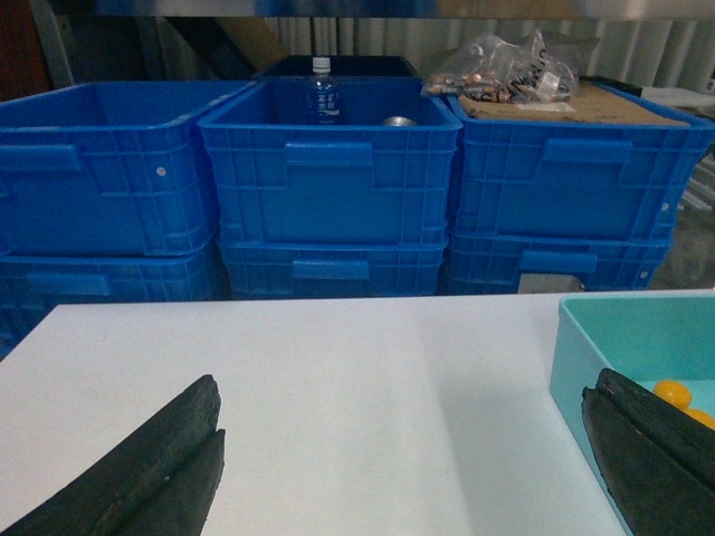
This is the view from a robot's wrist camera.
Input: What is the distance between the point at 65,404 and the point at 18,212, measured point to point?
a) 3.4 in b) 18.6 in c) 5.9 in d) 10.5 in
Output: d
Input: In this picture, how far from the camera is the point at 388,302?
a) 47.0 in b) 23.0 in
Output: b
Input: What distance separates the point at 65,404 from the camera?
a) 4.5 in b) 17.1 in c) 11.0 in d) 7.0 in
Output: b
Input: Which sits in front relative to the camera, the point at 542,74 or the point at 18,212?
a) the point at 542,74 b) the point at 18,212
Output: b
